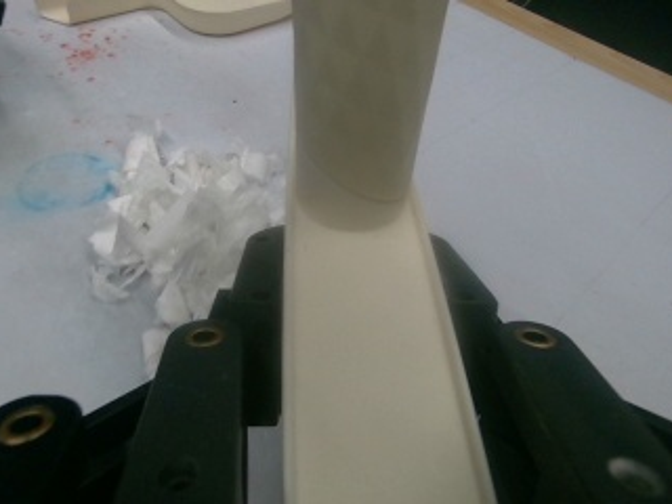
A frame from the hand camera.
At what distance from the camera does the scraps near x=181, y=221 appear?
A) 0.780 metres B) 0.224 metres C) 0.418 metres
B) 0.224 metres

Can you tell me which is farther away, pixel x=158, y=145 or pixel x=456, y=355?
A) pixel x=158, y=145 B) pixel x=456, y=355
A) pixel x=158, y=145

How much farther from the camera is pixel x=570, y=93 than pixel x=511, y=387?
A) 0.288 metres B) 0.668 metres C) 0.189 metres D) 0.439 metres
A) 0.288 metres

